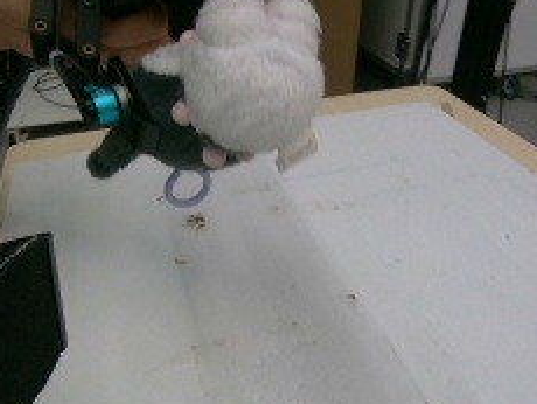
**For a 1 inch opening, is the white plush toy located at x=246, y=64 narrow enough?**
nope

